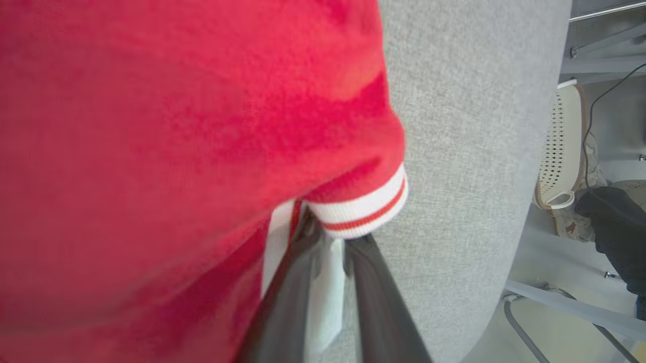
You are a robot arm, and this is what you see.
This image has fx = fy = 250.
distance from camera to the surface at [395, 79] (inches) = 4
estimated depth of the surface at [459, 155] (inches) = 5
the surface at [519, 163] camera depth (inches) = 7
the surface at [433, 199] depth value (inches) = 5
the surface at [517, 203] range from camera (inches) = 7
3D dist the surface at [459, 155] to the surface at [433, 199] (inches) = 1
